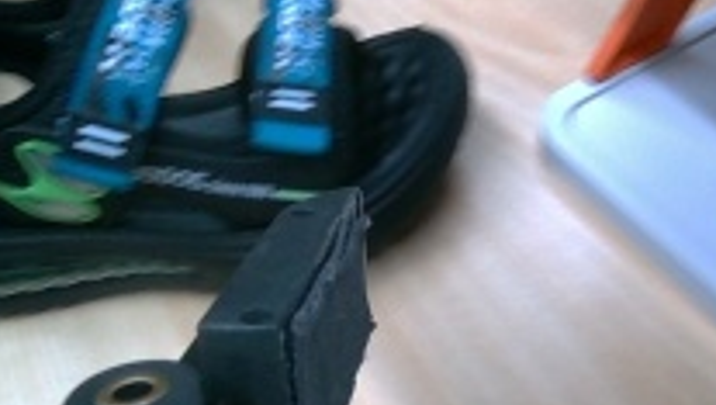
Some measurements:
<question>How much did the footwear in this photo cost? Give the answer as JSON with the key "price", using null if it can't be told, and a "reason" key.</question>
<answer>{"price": null, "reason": "The photo doesn't show what it cost."}</answer>
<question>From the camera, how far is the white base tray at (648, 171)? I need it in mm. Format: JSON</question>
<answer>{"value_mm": 235}</answer>
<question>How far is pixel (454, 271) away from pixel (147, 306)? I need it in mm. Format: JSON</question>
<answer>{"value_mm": 96}</answer>
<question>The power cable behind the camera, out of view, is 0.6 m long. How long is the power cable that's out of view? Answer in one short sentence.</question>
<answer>The power cable is 0.6 m long.</answer>
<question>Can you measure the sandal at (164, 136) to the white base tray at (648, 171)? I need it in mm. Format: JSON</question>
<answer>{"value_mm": 148}</answer>
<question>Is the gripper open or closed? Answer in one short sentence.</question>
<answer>I can't tell, because only one finger of the gripper is clearly in view.</answer>
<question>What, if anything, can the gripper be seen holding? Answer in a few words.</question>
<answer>Nothing that can be seen.</answer>
